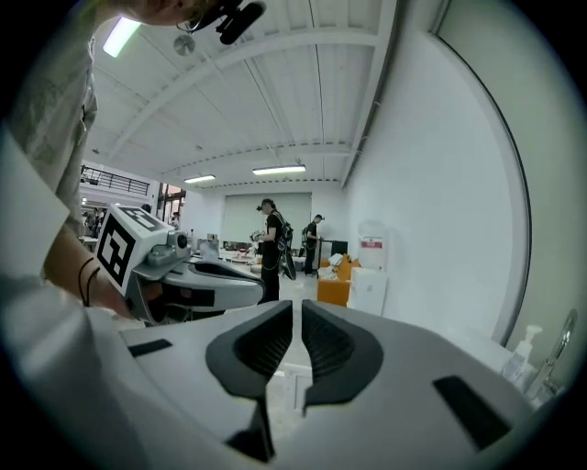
- is point (323, 258) behind point (199, 151) depth-wise
Return a boolean.
- True
- is point (293, 159) behind point (333, 250) depth-wise
Return a boolean.
- False
- is point (333, 256) behind point (351, 108) depth-wise
Return a boolean.
- True
- Does point (216, 120) lie beyond 3 m of the camera? Return a boolean.
- False
